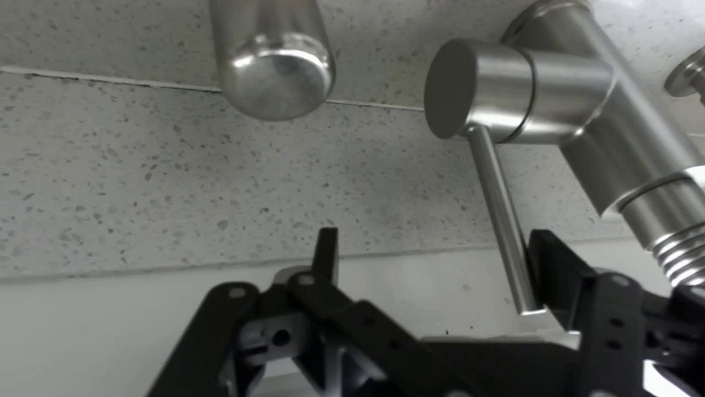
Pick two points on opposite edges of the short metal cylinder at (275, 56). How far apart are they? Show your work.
True span: about 4.1 cm
Edges: (216, 64), (330, 49)
Span in the image = sqrt((330 - 216)^2 + (64 - 49)^2) = 115 px
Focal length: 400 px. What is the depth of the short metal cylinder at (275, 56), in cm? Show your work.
Distance = focal length * true span / span in the image = 400 * 4.1 / 115 = 14.3 cm
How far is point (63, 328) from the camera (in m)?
0.141
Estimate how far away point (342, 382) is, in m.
0.102
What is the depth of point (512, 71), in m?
0.171
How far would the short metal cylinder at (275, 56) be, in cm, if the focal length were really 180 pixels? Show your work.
Distance = focal length * true span / span in the image = 180 * 4.1 / 115 = 6.4 cm
